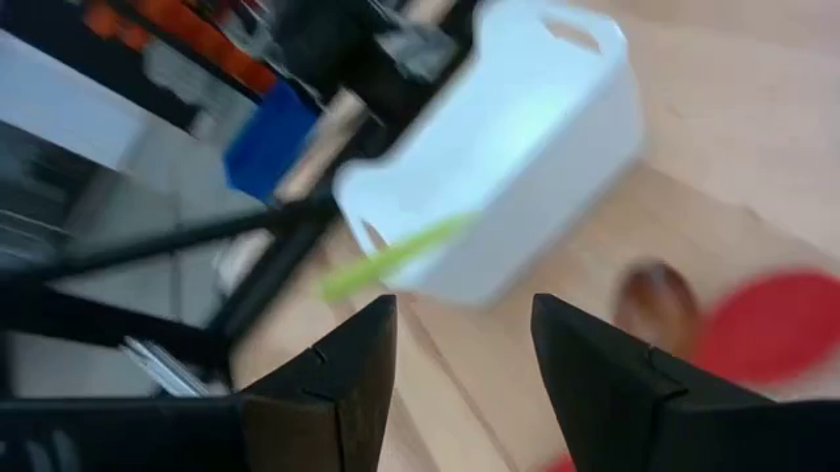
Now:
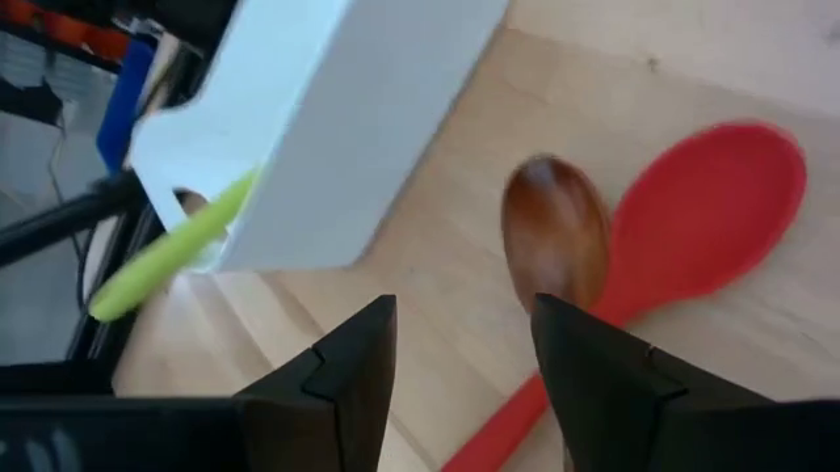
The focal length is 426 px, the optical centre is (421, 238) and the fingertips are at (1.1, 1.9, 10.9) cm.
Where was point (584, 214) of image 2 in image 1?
[683, 311]
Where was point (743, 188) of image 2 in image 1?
[805, 314]
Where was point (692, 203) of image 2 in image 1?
[767, 319]
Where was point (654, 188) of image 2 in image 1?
[740, 302]
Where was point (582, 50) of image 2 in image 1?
[698, 192]
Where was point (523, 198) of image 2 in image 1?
[636, 289]
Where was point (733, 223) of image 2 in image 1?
[794, 338]
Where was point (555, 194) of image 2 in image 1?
[664, 293]
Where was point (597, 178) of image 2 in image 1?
[696, 286]
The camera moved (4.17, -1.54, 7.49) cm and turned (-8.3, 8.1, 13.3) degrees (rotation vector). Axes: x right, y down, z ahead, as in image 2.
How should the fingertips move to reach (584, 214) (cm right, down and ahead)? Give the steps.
In image 1: (683, 311)
Lens distortion: small, but the parallax is too slight for a reliable depth
Depth: about 15.4 cm
Right of the camera = (x - centre x) * depth / focal length = (584 - 421) * 15.4 / 426 = 5.9 cm
Down from the camera = (y - centre y) * depth / focal length = (214 - 238) * 15.4 / 426 = -0.9 cm
Offset = (right, down, depth) - fingertips = (5.9, -0.9, 15.4) - (1.1, 1.9, 10.9) = (4.8, -2.8, 4.5) cm
Between the fingers? no
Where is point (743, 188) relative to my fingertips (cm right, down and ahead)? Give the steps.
In image 1: (805, 314)
Lens distortion: small, but the parallax is too slight for a reliable depth
Depth: about 13.1 cm
Right of the camera: about 10.1 cm
Down from the camera: about -1.6 cm
Offset = (right, down, depth) - fingertips = (10.1, -1.6, 13.1) - (1.1, 1.9, 10.9) = (9.0, -3.5, 2.2) cm
Between the fingers? no
